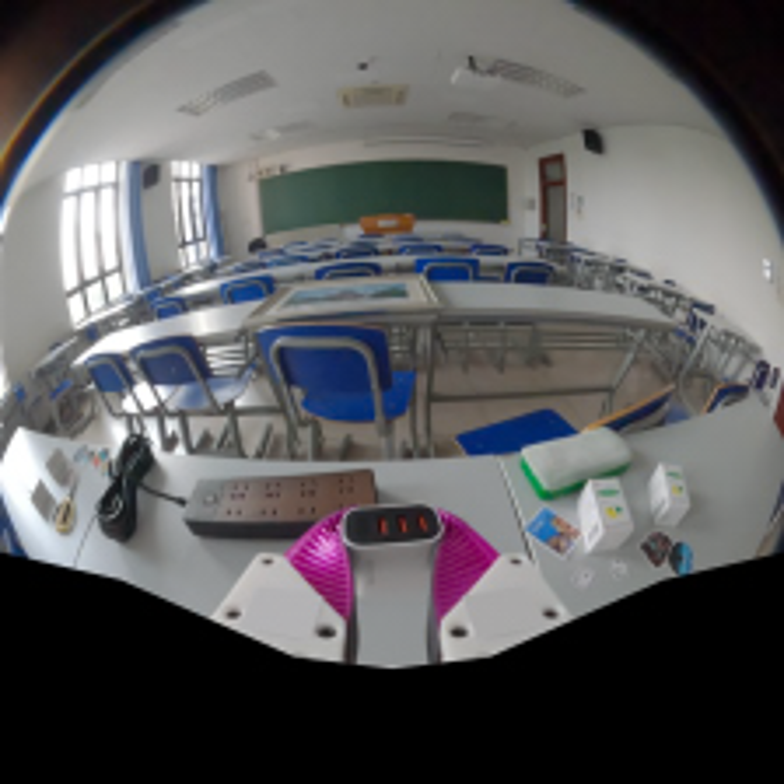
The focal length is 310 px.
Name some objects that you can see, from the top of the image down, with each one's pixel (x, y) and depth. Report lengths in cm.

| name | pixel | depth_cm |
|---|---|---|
| green chalkboard | [344, 194] | 543.4 |
| blue curtain | [215, 232] | 532.8 |
| blue chair | [435, 267] | 166.8 |
| blue chair | [337, 271] | 161.6 |
| blue chair | [516, 271] | 165.9 |
| blue chair | [236, 292] | 172.3 |
| blue chair | [166, 309] | 160.7 |
| blue chair | [159, 362] | 88.7 |
| blue chair | [323, 372] | 82.8 |
| blue chair | [540, 425] | 94.0 |
| small white box | [603, 505] | 24.7 |
| brown power strip | [264, 505] | 29.3 |

